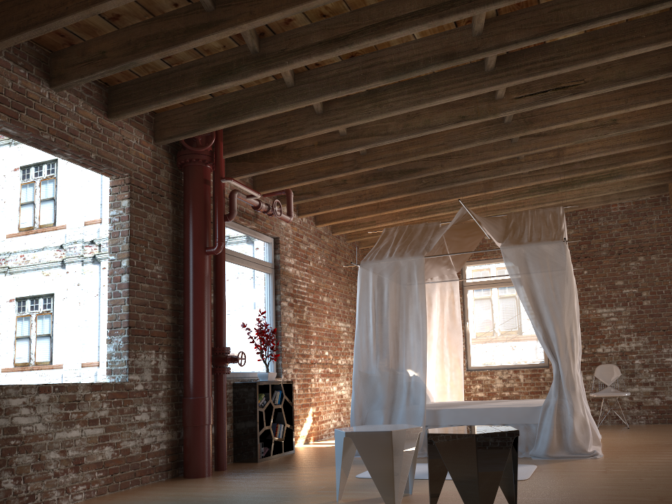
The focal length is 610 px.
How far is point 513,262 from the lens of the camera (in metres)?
6.14

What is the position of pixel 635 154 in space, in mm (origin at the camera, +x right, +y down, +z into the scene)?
(3706, -1213, 7474)

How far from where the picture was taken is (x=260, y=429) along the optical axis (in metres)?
6.45

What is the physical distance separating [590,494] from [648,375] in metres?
5.52

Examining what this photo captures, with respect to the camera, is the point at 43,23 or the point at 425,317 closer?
the point at 43,23

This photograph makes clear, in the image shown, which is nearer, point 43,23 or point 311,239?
point 43,23

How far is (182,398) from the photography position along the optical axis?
18.4 ft

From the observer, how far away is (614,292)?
8.92 meters

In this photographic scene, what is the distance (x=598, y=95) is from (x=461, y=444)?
425 centimetres

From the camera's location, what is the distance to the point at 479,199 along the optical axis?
28.7 ft

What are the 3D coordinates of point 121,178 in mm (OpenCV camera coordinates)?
(-1886, -640, 5569)

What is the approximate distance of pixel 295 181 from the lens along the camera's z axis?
23.9 ft

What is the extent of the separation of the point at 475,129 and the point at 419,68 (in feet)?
5.80

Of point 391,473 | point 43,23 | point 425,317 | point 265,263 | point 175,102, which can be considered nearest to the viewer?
point 391,473

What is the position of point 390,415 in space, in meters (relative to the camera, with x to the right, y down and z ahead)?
(0.58, 1.73, 6.31)

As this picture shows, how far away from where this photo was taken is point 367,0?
4498 millimetres

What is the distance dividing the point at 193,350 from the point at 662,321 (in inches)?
266

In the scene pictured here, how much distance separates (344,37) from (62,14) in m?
1.85

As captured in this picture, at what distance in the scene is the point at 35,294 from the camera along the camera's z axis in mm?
20327

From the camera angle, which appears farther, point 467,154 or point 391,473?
point 467,154

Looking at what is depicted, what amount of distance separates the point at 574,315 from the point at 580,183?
9.82 ft

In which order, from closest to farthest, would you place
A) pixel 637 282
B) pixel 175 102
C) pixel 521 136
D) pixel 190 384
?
pixel 175 102 < pixel 190 384 < pixel 521 136 < pixel 637 282

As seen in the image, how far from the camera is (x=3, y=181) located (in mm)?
21795
